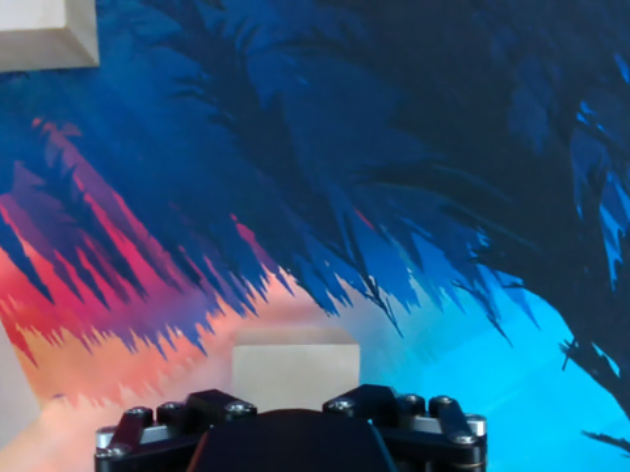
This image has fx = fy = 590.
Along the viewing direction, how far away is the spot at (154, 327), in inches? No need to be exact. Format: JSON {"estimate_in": 13}
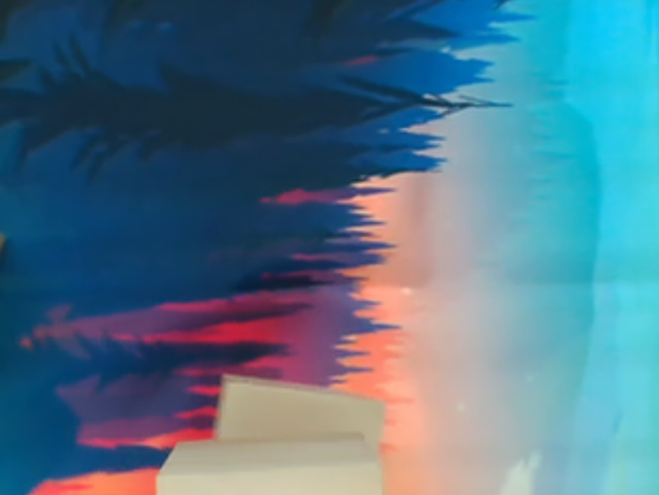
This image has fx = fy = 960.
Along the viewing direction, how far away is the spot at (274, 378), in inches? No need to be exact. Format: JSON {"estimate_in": 16}
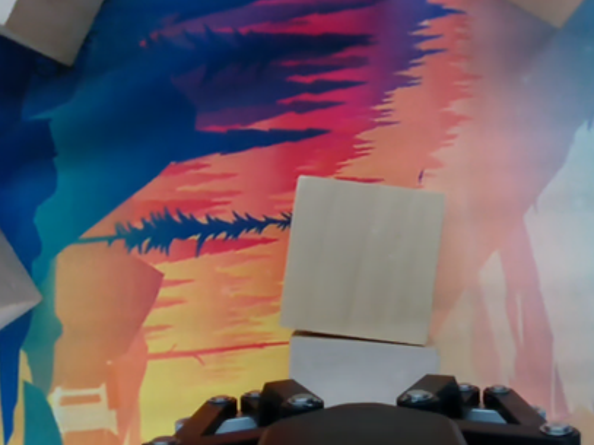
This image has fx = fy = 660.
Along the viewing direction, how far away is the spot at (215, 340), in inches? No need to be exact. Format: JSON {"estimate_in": 13}
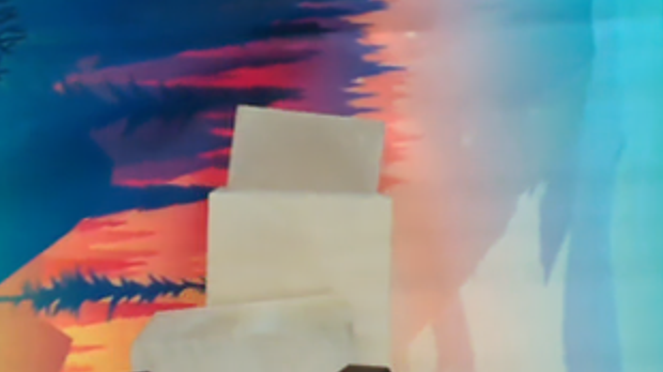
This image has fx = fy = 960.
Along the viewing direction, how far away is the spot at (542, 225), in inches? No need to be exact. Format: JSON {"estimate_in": 18}
